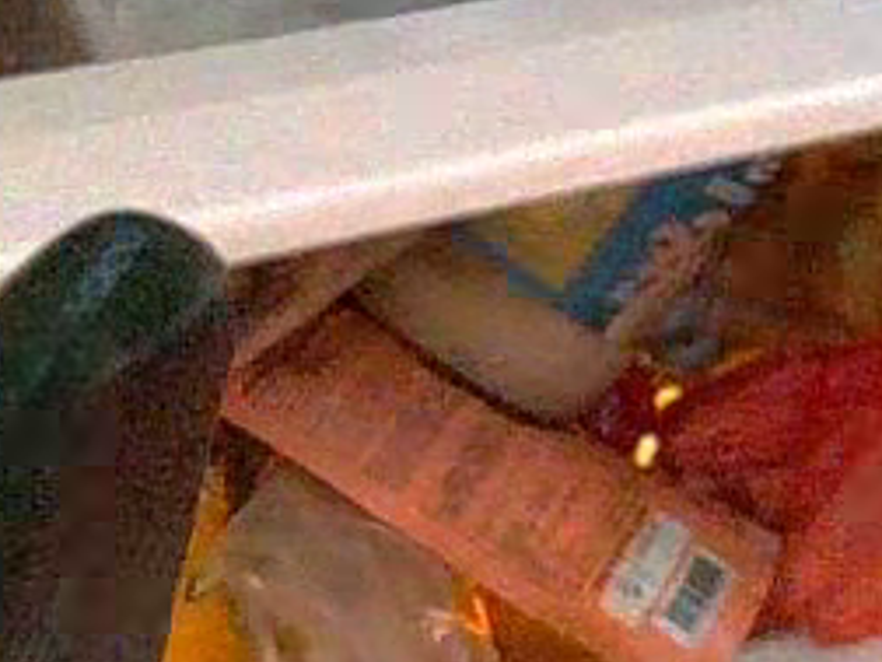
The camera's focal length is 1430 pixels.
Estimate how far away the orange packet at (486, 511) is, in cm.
35.5
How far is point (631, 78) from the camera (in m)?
0.20
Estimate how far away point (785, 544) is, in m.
0.38
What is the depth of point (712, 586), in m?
0.35
